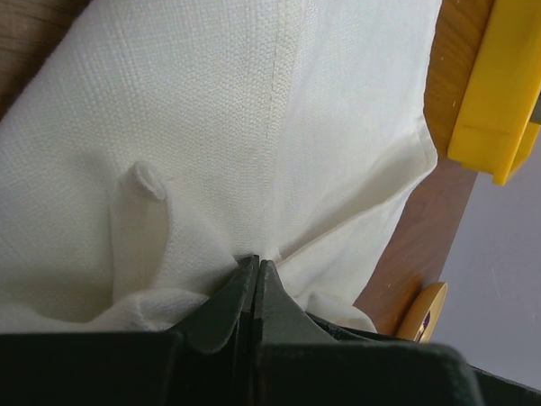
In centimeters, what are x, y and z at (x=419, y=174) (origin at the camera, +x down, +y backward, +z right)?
(-1.9, -22.8, 9.7)

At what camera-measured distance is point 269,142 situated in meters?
0.131

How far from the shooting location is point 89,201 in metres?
0.094

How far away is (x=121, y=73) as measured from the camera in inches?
3.51

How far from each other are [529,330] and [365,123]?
697mm

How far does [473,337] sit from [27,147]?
2.758 feet

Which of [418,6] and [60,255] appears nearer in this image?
[60,255]

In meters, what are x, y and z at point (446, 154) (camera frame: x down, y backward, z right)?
(-0.052, -0.372, 0.189)

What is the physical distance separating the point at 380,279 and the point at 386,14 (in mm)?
237

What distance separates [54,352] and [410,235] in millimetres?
379

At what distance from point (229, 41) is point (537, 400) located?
145 millimetres

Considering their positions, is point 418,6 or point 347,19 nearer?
point 347,19

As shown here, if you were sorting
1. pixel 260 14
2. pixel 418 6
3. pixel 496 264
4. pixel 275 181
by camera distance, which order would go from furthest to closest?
pixel 496 264 → pixel 418 6 → pixel 275 181 → pixel 260 14

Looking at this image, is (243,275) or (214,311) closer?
(214,311)

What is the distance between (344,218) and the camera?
0.194 m

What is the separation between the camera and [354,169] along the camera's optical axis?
0.196 metres

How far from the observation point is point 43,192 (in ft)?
0.282

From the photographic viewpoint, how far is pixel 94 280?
0.102 metres

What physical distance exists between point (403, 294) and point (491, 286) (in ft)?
1.160

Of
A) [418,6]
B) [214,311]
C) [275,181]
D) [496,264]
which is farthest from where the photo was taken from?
[496,264]

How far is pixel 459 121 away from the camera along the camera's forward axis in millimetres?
356

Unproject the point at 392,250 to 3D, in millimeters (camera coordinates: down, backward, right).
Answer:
(45, -331, 116)

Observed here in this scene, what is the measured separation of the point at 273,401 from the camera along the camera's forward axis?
29 mm
